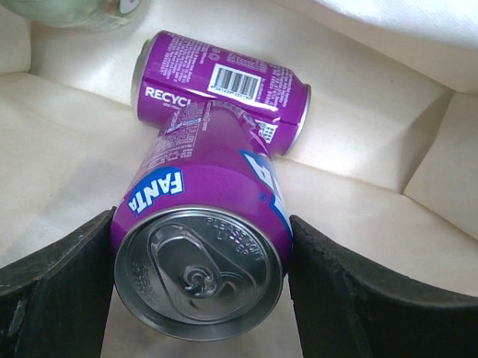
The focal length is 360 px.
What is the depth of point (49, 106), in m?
0.246
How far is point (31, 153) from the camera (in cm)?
19.9
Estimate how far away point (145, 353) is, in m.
0.133
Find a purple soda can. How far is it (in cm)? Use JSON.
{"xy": [208, 191], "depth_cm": 10.7}
